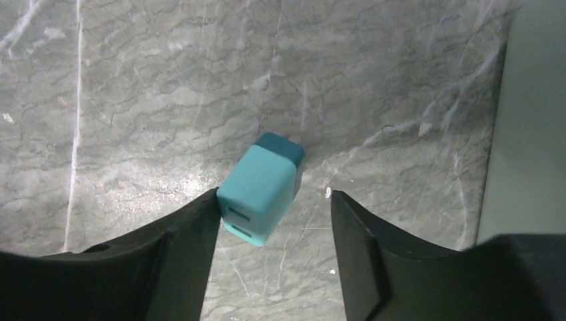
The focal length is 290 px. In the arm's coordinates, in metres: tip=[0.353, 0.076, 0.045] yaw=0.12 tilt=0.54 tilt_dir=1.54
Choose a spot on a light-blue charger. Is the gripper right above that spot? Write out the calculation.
Light-blue charger: at (256, 193)
Going straight down, the gripper lands at: (277, 195)
Error right in the picture ≈ -0.010 m
Error up in the picture ≈ 0.008 m
Picture right, in the arm's axes = (cos(yaw), sin(yaw)) = (cos(0.12), sin(0.12)) = (0.993, 0.120)
Picture up, in the arm's axes = (-sin(yaw), cos(yaw)) = (-0.120, 0.993)
Move = error right × picture right + error up × picture up = -0.010 × (0.993, 0.120) + 0.008 × (-0.120, 0.993) = (-0.011, 0.007) m
Goal = tip + move = (0.353, 0.076) + (-0.011, 0.007) = (0.342, 0.083) m
Length of the move = √((-0.011)² + 0.007²) = 0.013 m
Lined up (within 0.02 m)? 0.013 < 0.02, so yes
